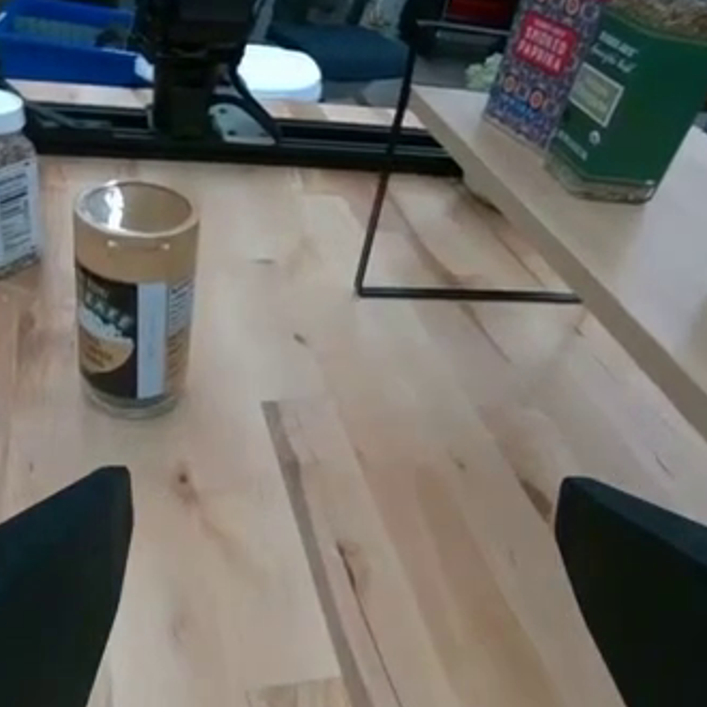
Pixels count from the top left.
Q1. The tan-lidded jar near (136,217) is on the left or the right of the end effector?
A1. For the tan-lidded jar near (136,217), it's left.

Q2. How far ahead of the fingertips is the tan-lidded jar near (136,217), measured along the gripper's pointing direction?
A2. Approximately 0.248 m.

